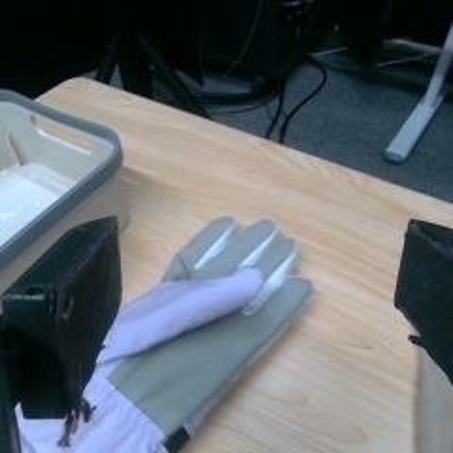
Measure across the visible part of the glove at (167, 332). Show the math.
True size ≈ 9.0 cm
Edges: (133, 302), (230, 387)
Size in the image = √((230 - 133)² + (387 - 302)²) = 129 px
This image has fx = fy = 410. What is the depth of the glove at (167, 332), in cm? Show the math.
Depth = focal length × true size / size in the image = 410 × 9.0 / 129 = 28.6 cm
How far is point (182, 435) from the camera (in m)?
0.253
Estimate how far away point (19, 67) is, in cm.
125.1
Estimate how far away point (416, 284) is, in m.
0.087
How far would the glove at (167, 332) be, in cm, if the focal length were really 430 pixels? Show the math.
Depth = focal length × true size / size in the image = 430 × 9.0 / 129 = 30.0 cm
